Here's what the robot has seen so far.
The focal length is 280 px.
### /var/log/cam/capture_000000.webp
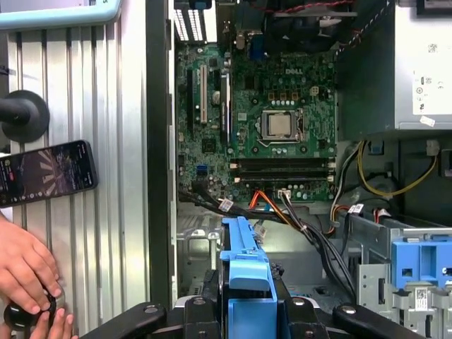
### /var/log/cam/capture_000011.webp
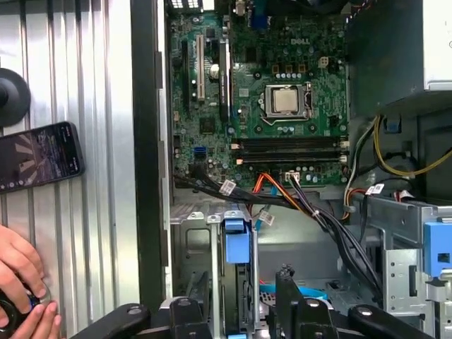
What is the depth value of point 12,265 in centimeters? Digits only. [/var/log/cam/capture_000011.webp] 37.2
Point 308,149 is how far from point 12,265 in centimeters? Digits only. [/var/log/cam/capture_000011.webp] 43.0
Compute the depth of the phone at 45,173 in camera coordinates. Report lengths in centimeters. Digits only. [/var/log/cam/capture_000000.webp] 43.4
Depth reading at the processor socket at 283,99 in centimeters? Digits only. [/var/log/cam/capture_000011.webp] 38.5
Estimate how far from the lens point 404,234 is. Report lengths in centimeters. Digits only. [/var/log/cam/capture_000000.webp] 29.0
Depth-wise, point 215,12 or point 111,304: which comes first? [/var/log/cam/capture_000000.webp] point 215,12
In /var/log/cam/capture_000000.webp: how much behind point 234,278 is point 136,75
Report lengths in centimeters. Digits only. 32.4
